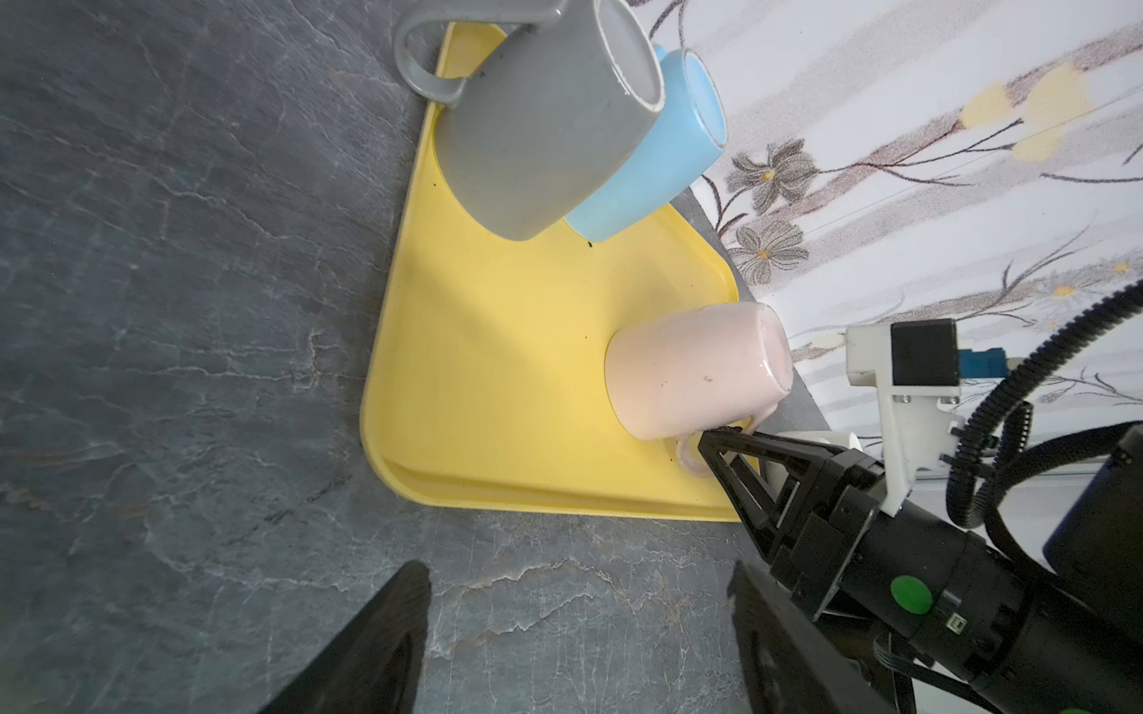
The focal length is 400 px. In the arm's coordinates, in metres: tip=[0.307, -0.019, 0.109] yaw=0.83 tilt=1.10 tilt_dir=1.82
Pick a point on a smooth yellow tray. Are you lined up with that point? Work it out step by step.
Smooth yellow tray: pixel (490, 425)
Spot straight below the gripper: (391, 558)
Error right in the picture ~ 0.037 m
Error up in the picture ~ 0.054 m
Picture right, in the arm's axes = (cos(yaw), sin(yaw)) = (cos(0.83), sin(0.83)) = (0.675, 0.738)
Picture up, in the arm's axes = (-sin(yaw), cos(yaw)) = (-0.738, 0.675)
Move = error right * picture right + error up * picture up = 0.037 * (0.675, 0.738) + 0.054 * (-0.738, 0.675) = (-0.015, 0.064) m
New position = tip + move = (0.307, -0.019) + (-0.015, 0.064) = (0.292, 0.045) m
Distance to move = sqrt((-0.015)**2 + 0.064**2) = 0.066 m
Lined up (within 0.02 m)? 0.066 >= 0.02, so no
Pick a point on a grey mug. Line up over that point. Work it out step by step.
Grey mug: pixel (542, 125)
Spot straight below the gripper: (391, 558)
Error right in the picture ~ 0.004 m
Error up in the picture ~ 0.164 m
Picture right, in the arm's axes = (cos(yaw), sin(yaw)) = (cos(0.83), sin(0.83)) = (0.675, 0.738)
Picture up, in the arm's axes = (-sin(yaw), cos(yaw)) = (-0.738, 0.675)
Move = error right * picture right + error up * picture up = 0.004 * (0.675, 0.738) + 0.164 * (-0.738, 0.675) = (-0.118, 0.114) m
New position = tip + move = (0.307, -0.019) + (-0.118, 0.114) = (0.189, 0.095) m
Distance to move = sqrt((-0.118)**2 + 0.114**2) = 0.164 m
Lined up before moving (within 0.02 m)? 0.164 >= 0.02, so no
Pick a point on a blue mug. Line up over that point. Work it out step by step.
Blue mug: pixel (680, 147)
Spot straight below the gripper: (391, 558)
Error right in the picture ~ 0.089 m
Error up in the picture ~ 0.201 m
Picture right, in the arm's axes = (cos(yaw), sin(yaw)) = (cos(0.83), sin(0.83)) = (0.675, 0.738)
Picture up, in the arm's axes = (-sin(yaw), cos(yaw)) = (-0.738, 0.675)
Move = error right * picture right + error up * picture up = 0.089 * (0.675, 0.738) + 0.201 * (-0.738, 0.675) = (-0.088, 0.201) m
New position = tip + move = (0.307, -0.019) + (-0.088, 0.201) = (0.219, 0.182) m
Distance to move = sqrt((-0.088)**2 + 0.201**2) = 0.219 m
Lined up before moving (within 0.02 m)? 0.219 >= 0.02, so no
